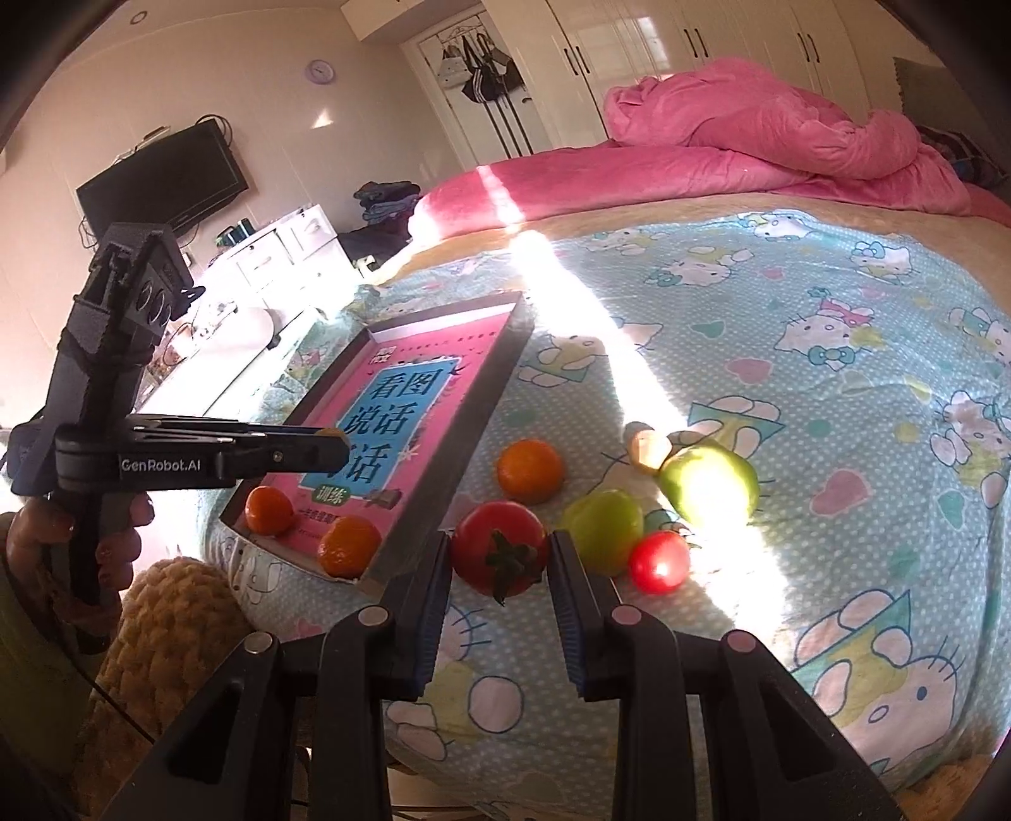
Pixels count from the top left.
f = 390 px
- Not the length, the width: how wide is the red tomato at column 500, row 542?
- 1.1 inches
